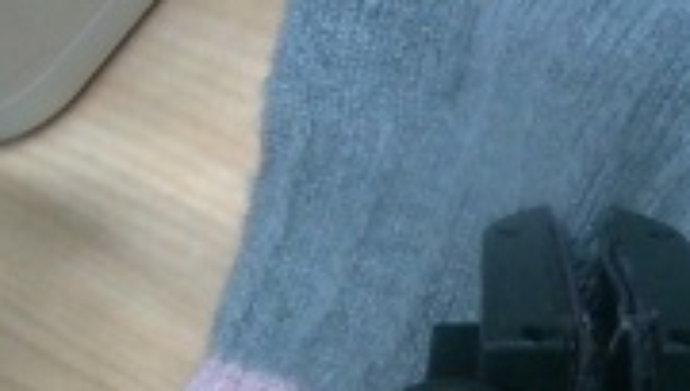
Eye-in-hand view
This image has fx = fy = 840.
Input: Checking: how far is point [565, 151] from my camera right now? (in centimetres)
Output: Its depth is about 10.4 cm.
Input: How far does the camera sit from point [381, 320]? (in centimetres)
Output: Looks like 10.7 cm.
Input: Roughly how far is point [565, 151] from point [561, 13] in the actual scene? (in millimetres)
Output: Best guess: 25 mm.
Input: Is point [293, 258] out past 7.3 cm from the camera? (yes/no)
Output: Yes.
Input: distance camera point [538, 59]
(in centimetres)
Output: Roughly 11.3 cm from the viewpoint.
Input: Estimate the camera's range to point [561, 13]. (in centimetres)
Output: 11.7 cm from the camera.
